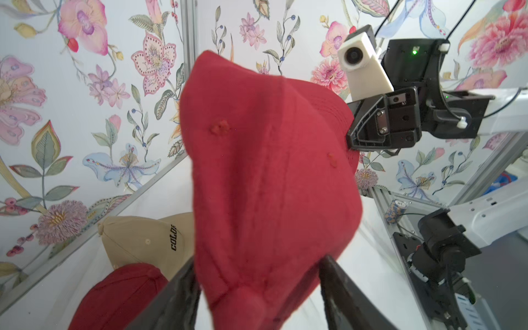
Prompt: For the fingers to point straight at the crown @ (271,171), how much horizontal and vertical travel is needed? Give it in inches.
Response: Adjust 0.2 in to the right and 2.0 in up.

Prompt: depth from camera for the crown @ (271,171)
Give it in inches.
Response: Depth: 3.0 in.

